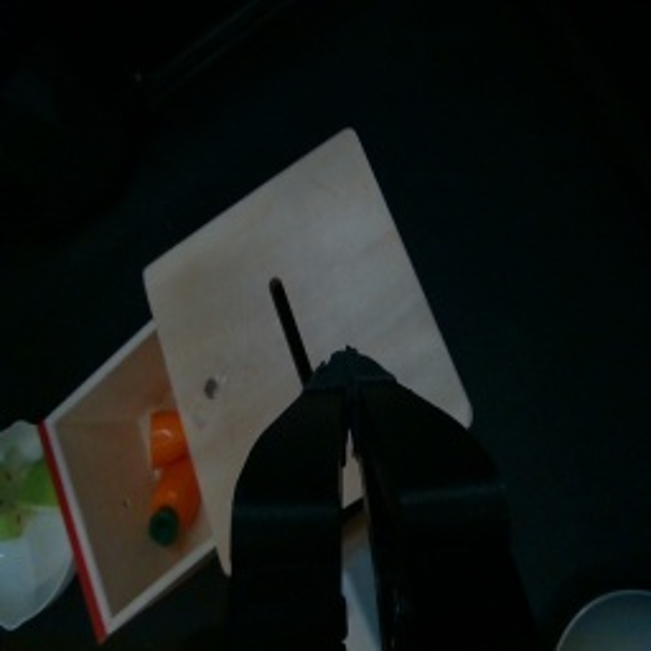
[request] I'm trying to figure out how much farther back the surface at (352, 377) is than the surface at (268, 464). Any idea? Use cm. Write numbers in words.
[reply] Four centimetres.
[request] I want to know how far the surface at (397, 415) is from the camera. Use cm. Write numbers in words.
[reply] Ten centimetres.
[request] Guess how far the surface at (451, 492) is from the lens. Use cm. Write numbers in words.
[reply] Seven centimetres.
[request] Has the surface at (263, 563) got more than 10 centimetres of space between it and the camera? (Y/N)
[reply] N.
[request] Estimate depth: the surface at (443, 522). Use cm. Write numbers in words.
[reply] Seven centimetres.
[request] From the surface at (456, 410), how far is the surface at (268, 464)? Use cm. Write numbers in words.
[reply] Ten centimetres.
